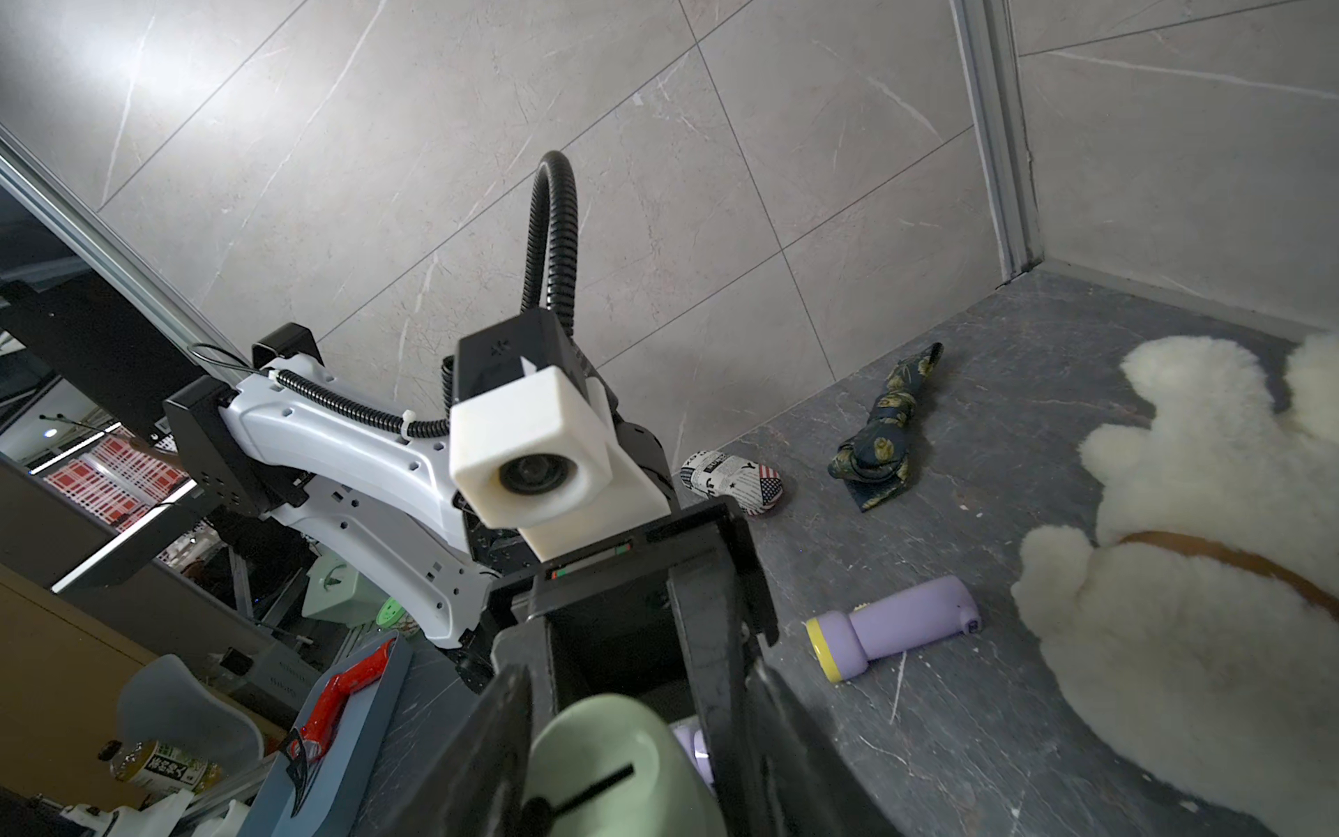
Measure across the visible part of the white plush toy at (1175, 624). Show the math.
Real span: about 23.1 cm
Edges: (1175, 337), (1175, 786)
Apparent span = 786 - 337 = 449 px
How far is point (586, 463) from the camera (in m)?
0.114
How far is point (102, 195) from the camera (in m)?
0.575
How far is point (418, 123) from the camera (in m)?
0.558
